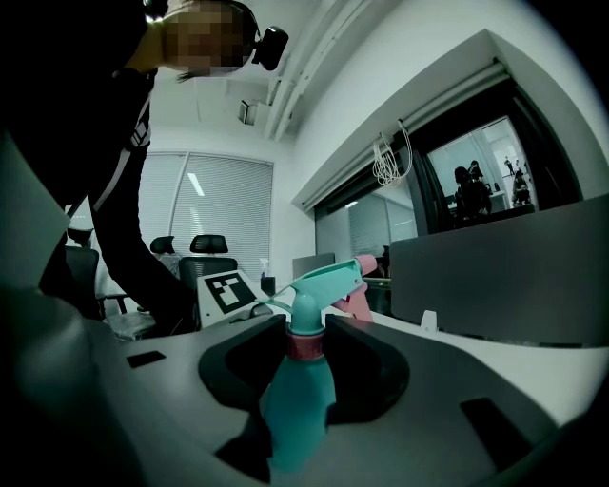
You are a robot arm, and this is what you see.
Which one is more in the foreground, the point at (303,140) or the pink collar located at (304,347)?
pink collar located at (304,347)

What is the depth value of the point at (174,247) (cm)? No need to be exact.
124

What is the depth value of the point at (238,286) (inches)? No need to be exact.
7

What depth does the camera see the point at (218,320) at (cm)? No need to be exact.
12

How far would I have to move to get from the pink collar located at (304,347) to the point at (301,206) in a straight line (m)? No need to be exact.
1.87

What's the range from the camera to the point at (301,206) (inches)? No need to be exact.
74

